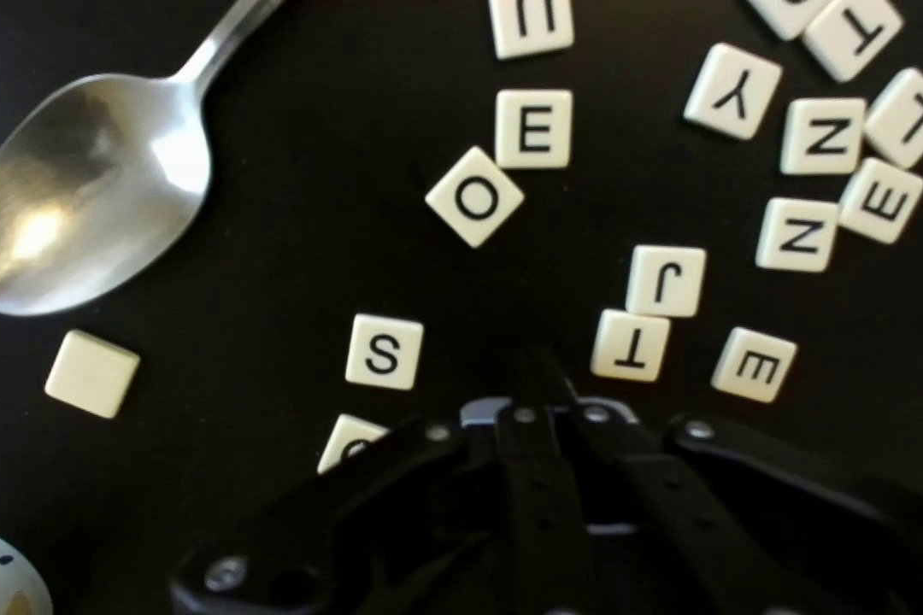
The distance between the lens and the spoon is 14.2 cm.
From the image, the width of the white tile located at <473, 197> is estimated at 1.9 cm.
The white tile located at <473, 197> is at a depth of 16.1 cm.
